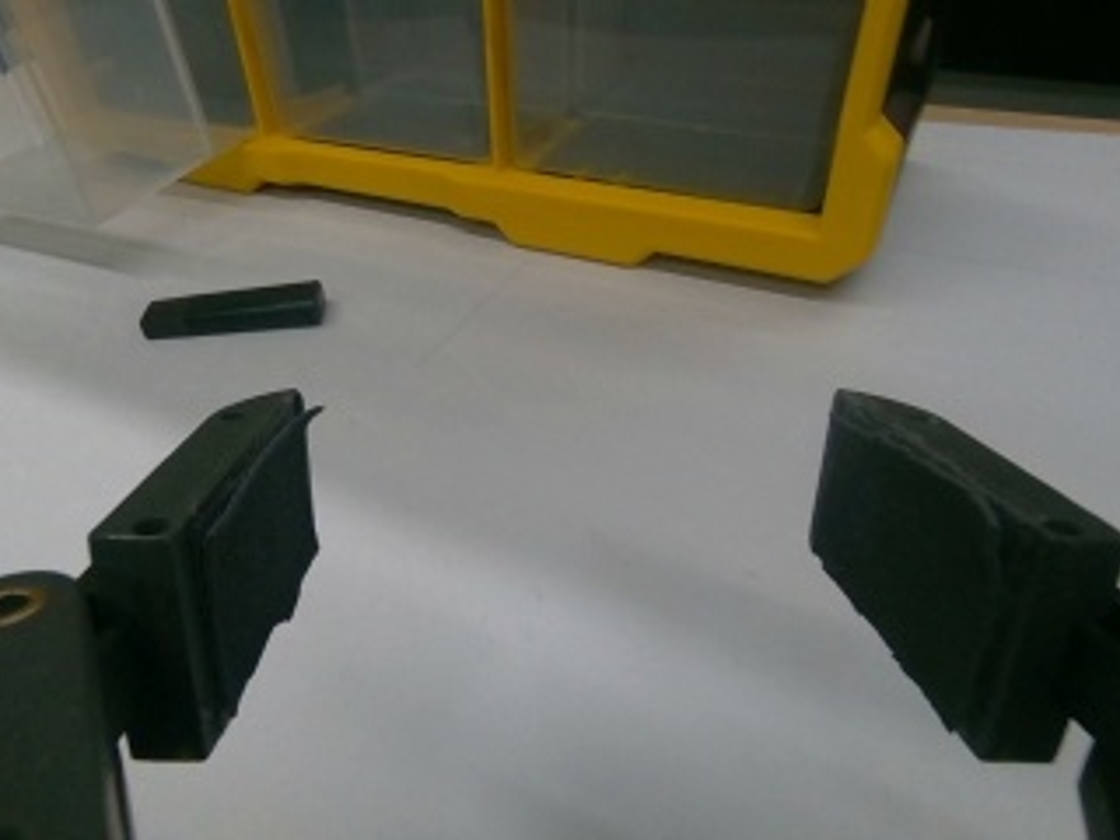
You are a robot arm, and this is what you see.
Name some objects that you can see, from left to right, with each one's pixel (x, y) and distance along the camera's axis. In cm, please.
clear plastic bin: [383, 75]; 30.0 cm
clear plastic bin: [715, 99]; 24.2 cm
yellow storage organizer: [750, 134]; 24.3 cm

